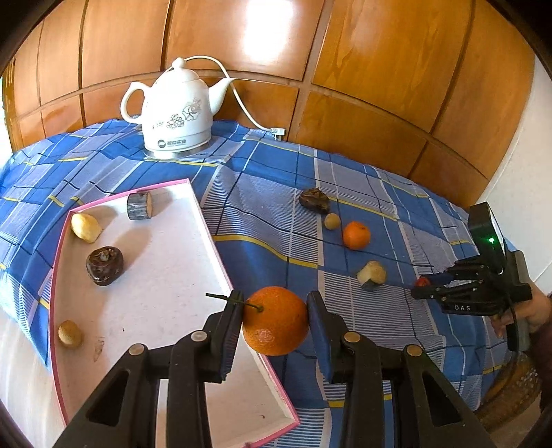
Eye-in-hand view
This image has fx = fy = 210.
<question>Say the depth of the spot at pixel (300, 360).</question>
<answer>0.161 m</answer>
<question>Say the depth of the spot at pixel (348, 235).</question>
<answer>0.273 m</answer>
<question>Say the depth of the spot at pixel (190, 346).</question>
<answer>0.067 m</answer>
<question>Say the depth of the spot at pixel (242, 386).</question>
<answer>0.142 m</answer>
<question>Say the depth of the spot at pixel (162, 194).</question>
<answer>0.257 m</answer>
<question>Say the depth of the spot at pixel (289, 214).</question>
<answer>0.305 m</answer>
